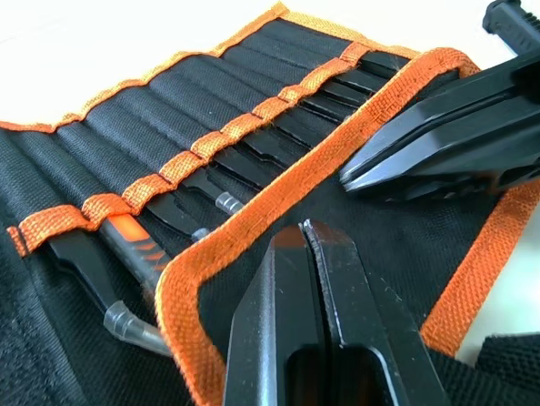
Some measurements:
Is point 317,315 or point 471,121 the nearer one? point 317,315
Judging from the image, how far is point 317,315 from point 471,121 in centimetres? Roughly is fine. 8
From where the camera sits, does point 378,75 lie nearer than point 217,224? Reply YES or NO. NO
